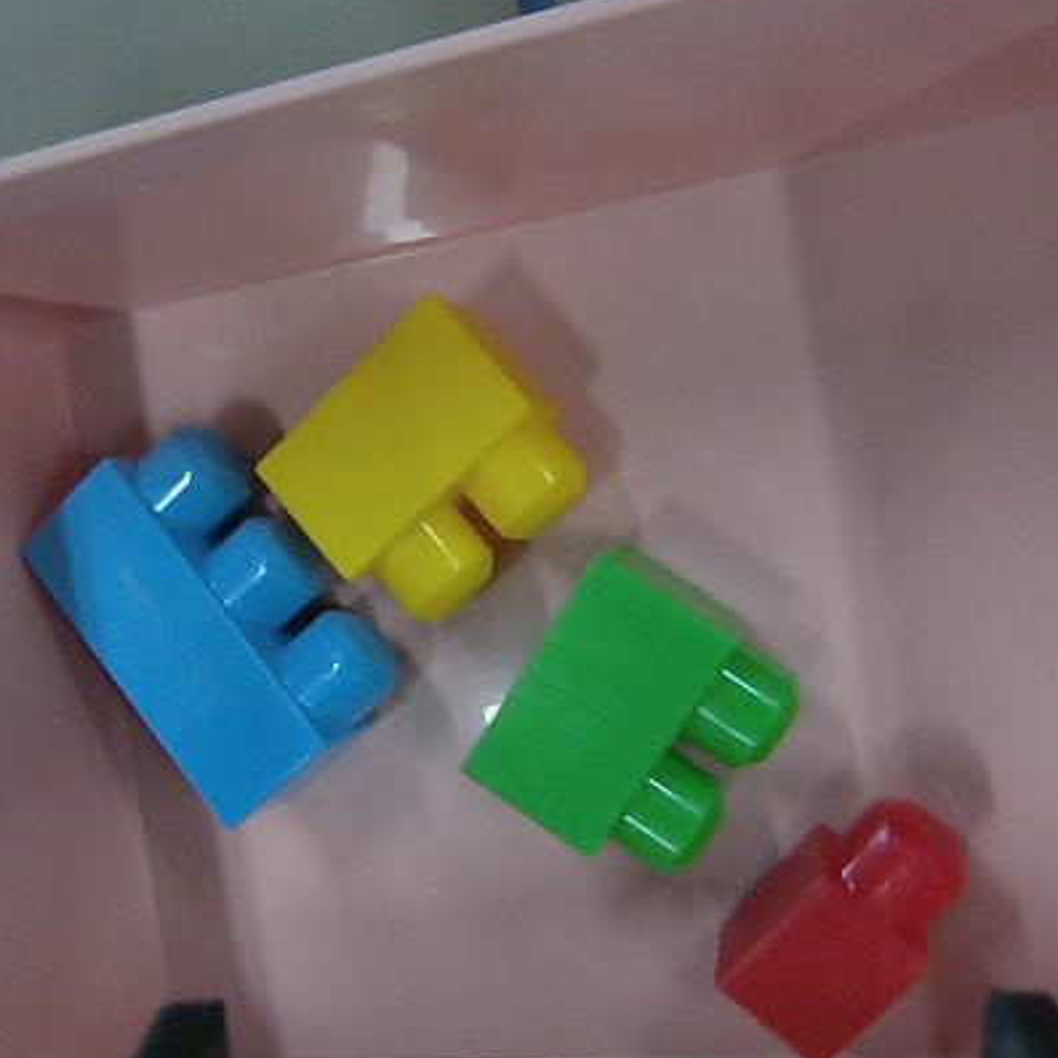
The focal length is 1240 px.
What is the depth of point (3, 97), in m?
0.356
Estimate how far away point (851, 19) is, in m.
0.216
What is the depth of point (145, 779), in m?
0.362
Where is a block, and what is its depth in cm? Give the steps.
Pixel: (190, 592)
Opposite edges: (99, 468), (321, 754)
Size in pixels = √((321 − 99)² + (754 − 468)²) = 362 px
True size ≈ 9.5 cm
Depth = focal length × true size ÷ size in pixels = 1240 × 9.5 ÷ 362 = 32.5 cm
